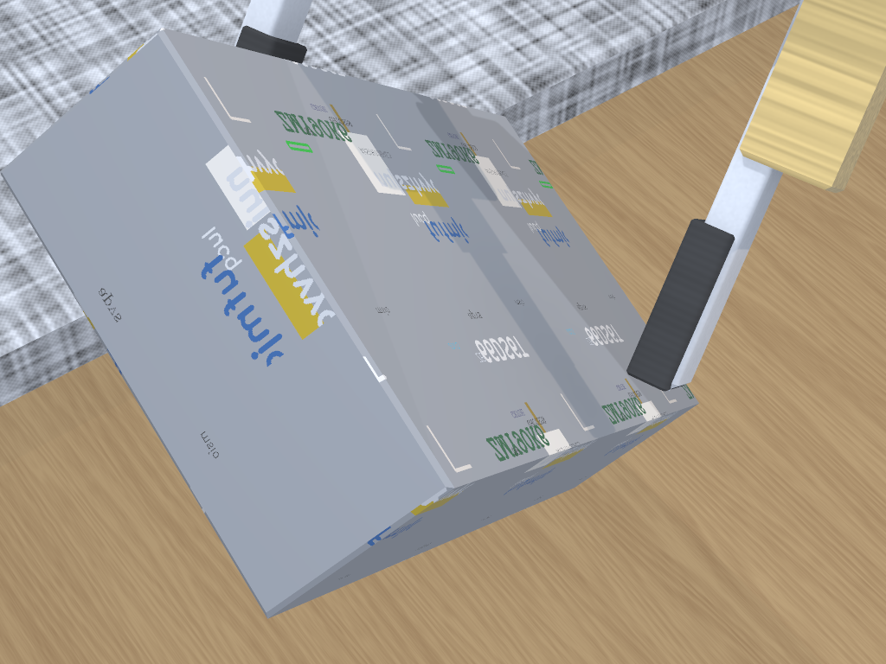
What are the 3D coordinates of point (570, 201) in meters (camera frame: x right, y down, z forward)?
(0.118, -0.120, 1.484)

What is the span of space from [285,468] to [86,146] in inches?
2.36

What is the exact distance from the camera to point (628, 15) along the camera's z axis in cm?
68.6

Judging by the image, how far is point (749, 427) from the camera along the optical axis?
4.330 feet

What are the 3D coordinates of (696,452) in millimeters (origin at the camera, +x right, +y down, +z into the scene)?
(205, 98, 1302)

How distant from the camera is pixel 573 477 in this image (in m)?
0.353

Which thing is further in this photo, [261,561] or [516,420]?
[516,420]

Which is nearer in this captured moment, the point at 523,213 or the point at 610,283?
the point at 523,213

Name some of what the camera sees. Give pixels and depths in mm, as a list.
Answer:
- box (335, 306): 236 mm

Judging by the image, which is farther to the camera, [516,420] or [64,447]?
[64,447]

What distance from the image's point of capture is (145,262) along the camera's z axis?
247 mm

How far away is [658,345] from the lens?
0.954ft

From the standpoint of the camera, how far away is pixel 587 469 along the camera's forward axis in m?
0.357

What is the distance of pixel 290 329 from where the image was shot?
23.8 centimetres

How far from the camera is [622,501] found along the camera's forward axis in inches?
49.99

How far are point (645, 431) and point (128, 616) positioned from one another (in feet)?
2.967

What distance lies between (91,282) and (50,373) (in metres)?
0.344

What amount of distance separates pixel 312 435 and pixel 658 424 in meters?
0.141
